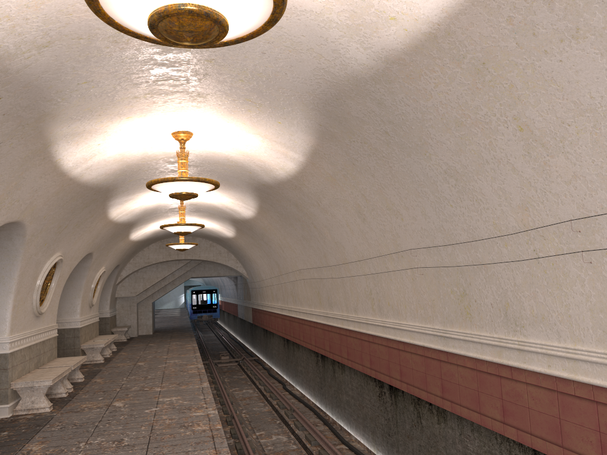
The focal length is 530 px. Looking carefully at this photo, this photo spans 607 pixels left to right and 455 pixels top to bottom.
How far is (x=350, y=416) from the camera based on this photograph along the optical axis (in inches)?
388

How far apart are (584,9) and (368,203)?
423 cm

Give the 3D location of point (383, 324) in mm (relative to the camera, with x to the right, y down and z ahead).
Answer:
(1189, 1434, 7780)

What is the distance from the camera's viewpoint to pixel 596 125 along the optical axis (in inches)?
127

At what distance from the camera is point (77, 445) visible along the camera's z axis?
641cm

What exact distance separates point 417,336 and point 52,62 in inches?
199

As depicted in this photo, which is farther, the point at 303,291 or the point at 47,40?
the point at 303,291

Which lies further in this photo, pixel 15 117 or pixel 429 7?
pixel 15 117

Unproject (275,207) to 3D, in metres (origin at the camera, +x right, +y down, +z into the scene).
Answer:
(-0.56, -0.40, 10.60)

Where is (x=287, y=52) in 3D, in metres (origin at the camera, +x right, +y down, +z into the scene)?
(-0.14, -1.57, 4.71)

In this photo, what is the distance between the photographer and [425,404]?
680 cm

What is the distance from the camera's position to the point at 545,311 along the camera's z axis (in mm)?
4318

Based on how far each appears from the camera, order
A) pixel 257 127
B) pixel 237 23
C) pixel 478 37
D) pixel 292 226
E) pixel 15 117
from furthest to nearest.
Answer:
pixel 292 226, pixel 257 127, pixel 15 117, pixel 478 37, pixel 237 23

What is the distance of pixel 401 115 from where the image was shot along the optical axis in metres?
4.81

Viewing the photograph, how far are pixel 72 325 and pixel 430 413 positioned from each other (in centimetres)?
1067

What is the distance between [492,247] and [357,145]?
191cm

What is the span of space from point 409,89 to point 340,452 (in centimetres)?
665

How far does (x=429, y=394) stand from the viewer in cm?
646

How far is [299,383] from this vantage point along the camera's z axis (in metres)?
14.1

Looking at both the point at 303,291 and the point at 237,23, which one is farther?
the point at 303,291

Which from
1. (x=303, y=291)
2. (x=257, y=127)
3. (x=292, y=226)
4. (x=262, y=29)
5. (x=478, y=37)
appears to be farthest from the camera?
(x=303, y=291)

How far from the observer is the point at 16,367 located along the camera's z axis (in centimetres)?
861

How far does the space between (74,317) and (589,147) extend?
1361 centimetres
